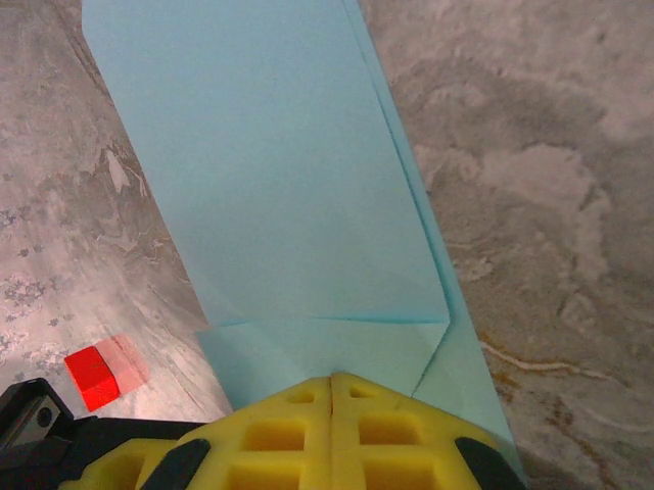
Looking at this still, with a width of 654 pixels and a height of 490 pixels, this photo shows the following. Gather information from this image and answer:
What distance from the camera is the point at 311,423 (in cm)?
7.0

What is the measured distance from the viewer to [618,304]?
0.045 metres

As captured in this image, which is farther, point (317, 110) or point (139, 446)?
point (139, 446)

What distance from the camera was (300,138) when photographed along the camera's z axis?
7.5 cm

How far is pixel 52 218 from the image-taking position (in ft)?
1.139

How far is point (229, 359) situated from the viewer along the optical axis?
139 mm

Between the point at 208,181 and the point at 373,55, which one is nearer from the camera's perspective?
the point at 373,55

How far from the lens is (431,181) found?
0.190ft

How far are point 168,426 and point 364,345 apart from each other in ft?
0.225

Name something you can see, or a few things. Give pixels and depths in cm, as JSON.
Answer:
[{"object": "marbled table", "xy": [552, 153], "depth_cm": 4.5}]

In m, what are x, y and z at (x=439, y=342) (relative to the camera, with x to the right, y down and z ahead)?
(0.019, 0.016, 0.067)

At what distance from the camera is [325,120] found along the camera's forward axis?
6.9 centimetres

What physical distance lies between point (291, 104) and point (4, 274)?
0.696 meters

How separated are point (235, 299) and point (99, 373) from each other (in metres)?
0.352

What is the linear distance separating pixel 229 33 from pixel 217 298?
80 mm

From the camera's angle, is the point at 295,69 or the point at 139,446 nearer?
the point at 295,69

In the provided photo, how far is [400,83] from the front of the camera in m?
0.056

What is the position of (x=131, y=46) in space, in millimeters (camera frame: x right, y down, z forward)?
(-56, -57, 112)
